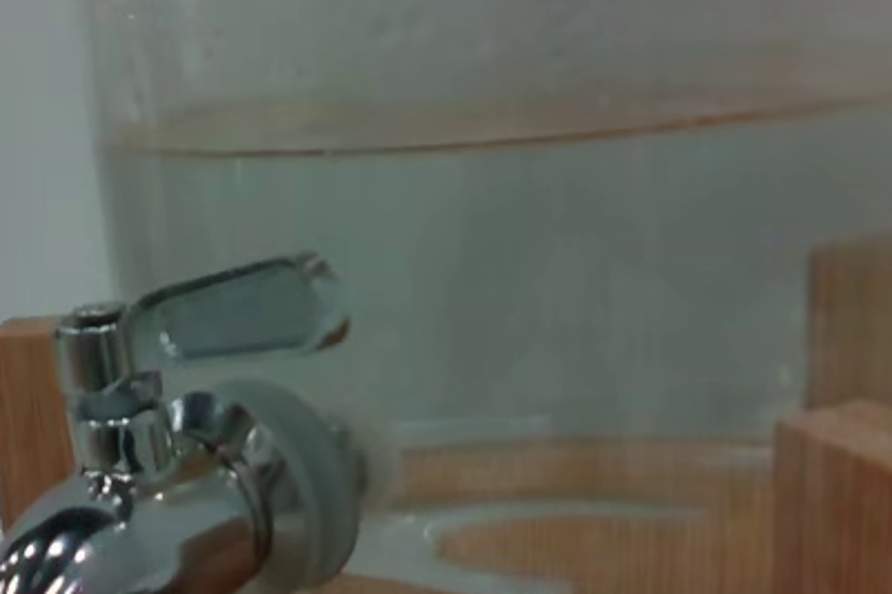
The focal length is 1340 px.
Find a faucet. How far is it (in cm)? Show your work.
Pixel: (156, 501)
Edges: (58, 485), (336, 573)
Apparent size = √((336 − 58)² + (573 − 485)²) = 292 px
True size ≈ 4.3 cm
Depth = focal length × true size ÷ apparent size = 1340 × 4.3 ÷ 292 = 19.7 cm
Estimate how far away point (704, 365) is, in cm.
18.9
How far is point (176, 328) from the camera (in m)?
0.166
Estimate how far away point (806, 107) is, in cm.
18.8
